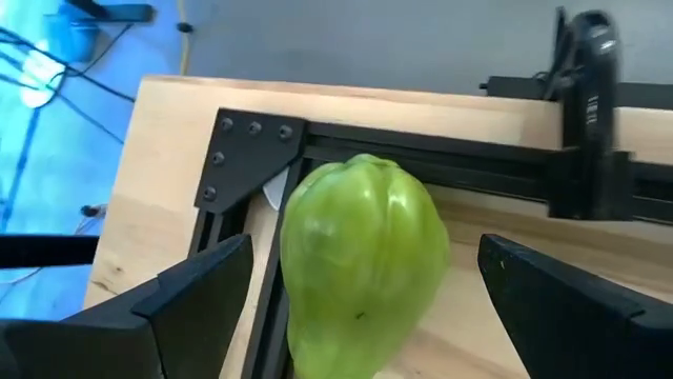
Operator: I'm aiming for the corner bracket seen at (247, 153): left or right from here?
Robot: Easy: left.
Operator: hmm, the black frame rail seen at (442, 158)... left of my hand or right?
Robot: Right, no doubt.
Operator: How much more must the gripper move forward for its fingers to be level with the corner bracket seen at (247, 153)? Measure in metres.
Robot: About 0.084 metres along the axis.
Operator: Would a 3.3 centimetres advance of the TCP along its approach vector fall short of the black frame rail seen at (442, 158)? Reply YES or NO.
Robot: YES.
